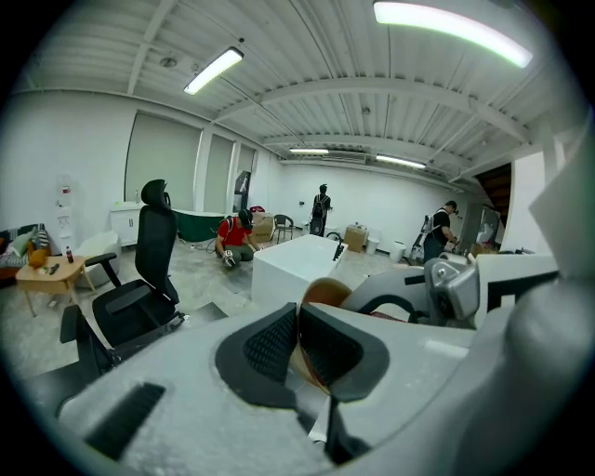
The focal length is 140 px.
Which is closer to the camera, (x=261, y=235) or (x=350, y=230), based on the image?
(x=261, y=235)

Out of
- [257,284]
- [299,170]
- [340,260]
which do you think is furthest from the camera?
[299,170]

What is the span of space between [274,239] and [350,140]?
308.6cm

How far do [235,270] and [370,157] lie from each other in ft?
15.434

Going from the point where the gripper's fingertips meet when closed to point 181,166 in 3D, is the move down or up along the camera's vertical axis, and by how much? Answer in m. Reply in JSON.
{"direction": "up", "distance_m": 1.537}

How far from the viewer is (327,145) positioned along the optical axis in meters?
3.717

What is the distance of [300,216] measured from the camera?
520.4 centimetres

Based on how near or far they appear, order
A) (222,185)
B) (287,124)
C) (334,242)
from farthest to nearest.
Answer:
(222,185)
(287,124)
(334,242)

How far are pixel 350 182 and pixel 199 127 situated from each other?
4475 mm

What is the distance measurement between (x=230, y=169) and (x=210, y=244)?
89.22 inches

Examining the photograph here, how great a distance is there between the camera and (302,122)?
2.705m

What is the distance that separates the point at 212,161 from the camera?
3.036 meters

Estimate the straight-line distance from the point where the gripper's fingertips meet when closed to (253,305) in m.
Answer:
1.571

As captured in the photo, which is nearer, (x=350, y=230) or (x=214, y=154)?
(x=214, y=154)

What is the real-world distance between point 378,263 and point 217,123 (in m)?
5.233

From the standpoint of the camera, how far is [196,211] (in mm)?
2978

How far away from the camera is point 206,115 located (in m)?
2.207

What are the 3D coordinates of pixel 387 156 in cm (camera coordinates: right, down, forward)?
(211.9, -180.5, 273.0)

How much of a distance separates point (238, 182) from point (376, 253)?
4.880 meters

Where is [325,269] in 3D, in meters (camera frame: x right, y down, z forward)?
(0.278, 0.350, 1.321)

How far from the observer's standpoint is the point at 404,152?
2452 mm

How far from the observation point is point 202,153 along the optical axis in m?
2.677

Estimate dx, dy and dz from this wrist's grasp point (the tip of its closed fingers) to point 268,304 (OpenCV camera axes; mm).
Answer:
(-311, 695, 1249)

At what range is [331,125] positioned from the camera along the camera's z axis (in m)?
2.637

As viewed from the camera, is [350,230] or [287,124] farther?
[350,230]

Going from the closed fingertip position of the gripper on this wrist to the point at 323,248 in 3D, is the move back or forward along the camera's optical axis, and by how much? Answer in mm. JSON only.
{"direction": "forward", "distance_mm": 1816}

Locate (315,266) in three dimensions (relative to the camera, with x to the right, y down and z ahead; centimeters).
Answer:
(18.2, 32.9, 135.6)
